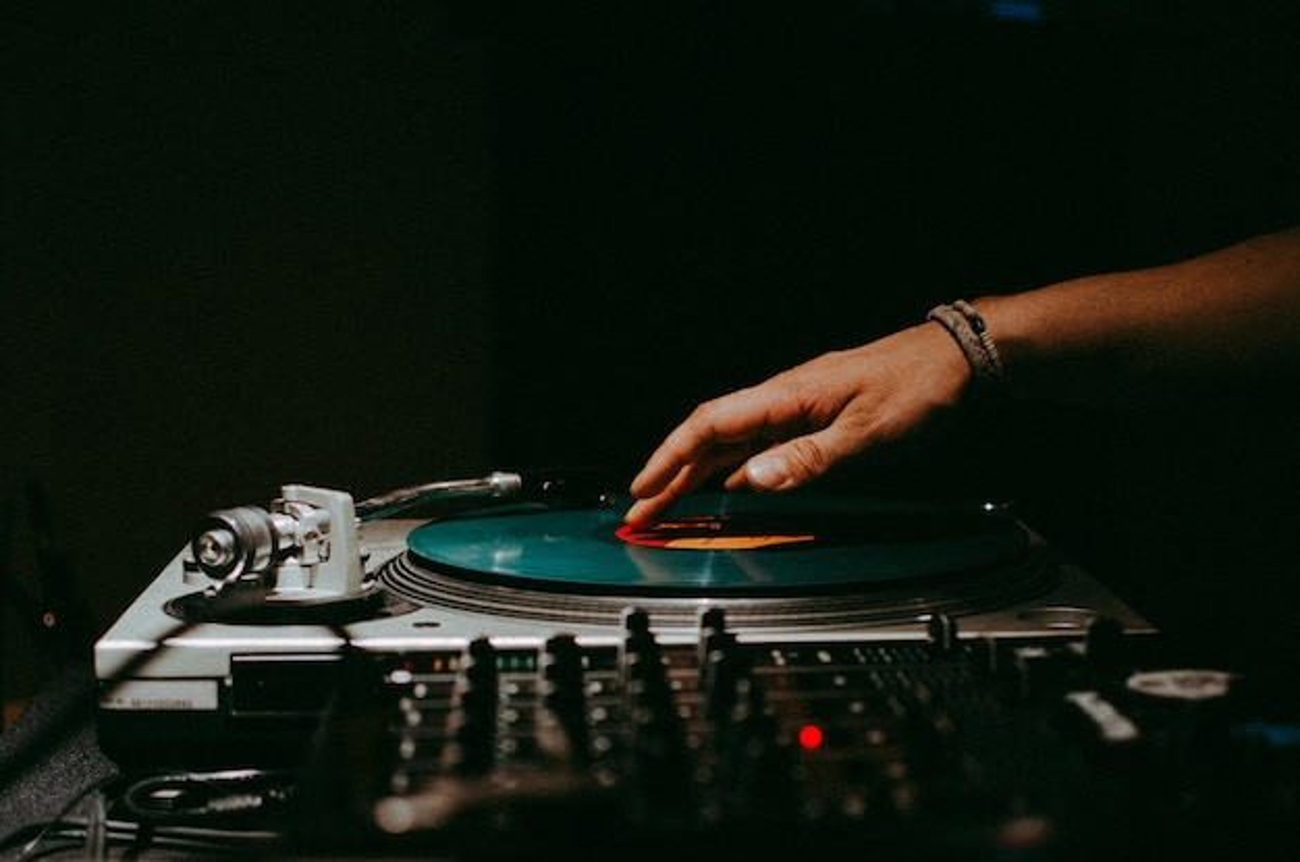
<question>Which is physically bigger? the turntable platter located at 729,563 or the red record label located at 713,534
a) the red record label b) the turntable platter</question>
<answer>b)</answer>
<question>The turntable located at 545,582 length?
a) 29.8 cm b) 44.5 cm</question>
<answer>b)</answer>
